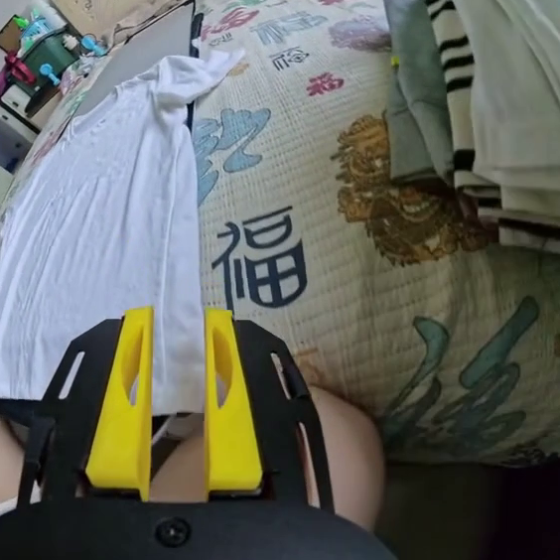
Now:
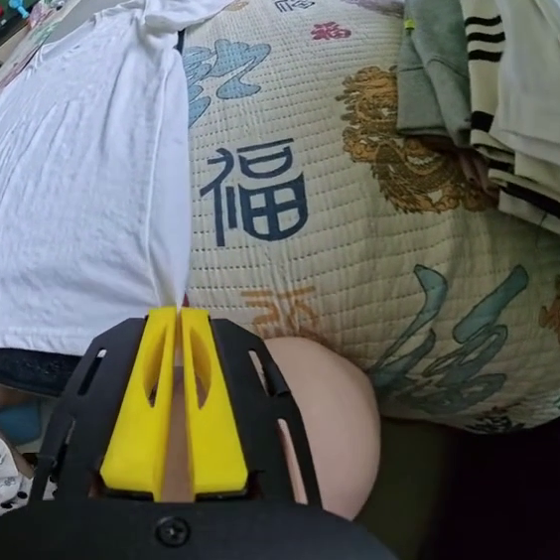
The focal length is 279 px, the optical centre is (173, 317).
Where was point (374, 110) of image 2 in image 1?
[368, 164]
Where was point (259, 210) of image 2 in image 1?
[263, 279]
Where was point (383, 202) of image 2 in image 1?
[379, 258]
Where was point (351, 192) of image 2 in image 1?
[347, 253]
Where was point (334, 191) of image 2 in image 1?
[330, 254]
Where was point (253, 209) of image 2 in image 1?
[258, 278]
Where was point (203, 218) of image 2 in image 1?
[214, 290]
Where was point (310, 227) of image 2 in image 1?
[309, 292]
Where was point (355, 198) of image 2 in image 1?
[350, 259]
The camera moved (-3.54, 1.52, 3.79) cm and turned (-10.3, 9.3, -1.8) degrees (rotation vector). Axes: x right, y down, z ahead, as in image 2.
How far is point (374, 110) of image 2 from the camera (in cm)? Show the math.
Match in image 1: (368, 164)
Lens distortion: too large to triangulate
Depth ≈ 22.6 cm
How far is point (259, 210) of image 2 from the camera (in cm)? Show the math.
Match in image 1: (263, 279)
Lens distortion: too large to triangulate
Depth ≈ 27.9 cm
